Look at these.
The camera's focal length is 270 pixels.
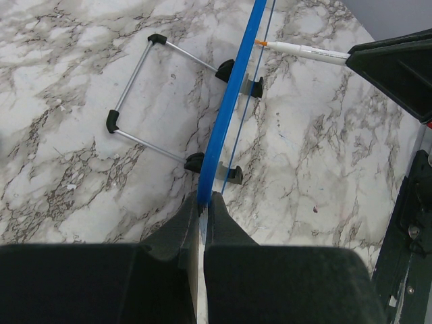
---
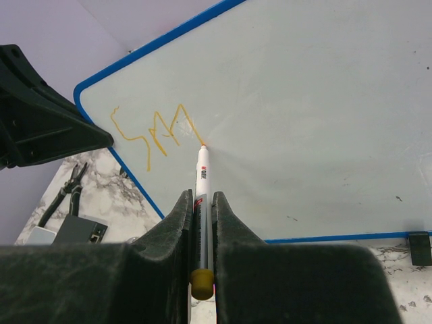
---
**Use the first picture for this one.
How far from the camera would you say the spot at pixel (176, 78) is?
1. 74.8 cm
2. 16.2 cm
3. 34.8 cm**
3. 34.8 cm

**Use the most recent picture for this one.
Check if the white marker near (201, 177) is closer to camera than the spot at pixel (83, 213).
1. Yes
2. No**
1. Yes

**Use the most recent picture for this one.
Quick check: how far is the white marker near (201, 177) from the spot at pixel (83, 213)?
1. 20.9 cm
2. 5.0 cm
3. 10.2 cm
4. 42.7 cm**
4. 42.7 cm

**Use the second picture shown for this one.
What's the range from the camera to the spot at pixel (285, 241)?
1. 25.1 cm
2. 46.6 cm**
1. 25.1 cm

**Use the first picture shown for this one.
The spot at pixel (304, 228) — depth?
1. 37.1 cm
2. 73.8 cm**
1. 37.1 cm

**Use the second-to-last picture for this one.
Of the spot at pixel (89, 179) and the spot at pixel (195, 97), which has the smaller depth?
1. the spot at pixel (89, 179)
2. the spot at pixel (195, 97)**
1. the spot at pixel (89, 179)

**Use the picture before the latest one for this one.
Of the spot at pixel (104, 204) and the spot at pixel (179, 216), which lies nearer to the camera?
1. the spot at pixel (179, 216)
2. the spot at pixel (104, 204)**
1. the spot at pixel (179, 216)

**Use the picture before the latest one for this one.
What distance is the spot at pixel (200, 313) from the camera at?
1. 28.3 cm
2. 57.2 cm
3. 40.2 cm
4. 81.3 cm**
1. 28.3 cm

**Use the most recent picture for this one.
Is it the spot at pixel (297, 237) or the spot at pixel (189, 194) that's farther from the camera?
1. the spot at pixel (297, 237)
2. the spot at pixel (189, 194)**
1. the spot at pixel (297, 237)

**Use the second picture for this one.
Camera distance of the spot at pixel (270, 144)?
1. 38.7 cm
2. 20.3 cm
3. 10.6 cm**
2. 20.3 cm

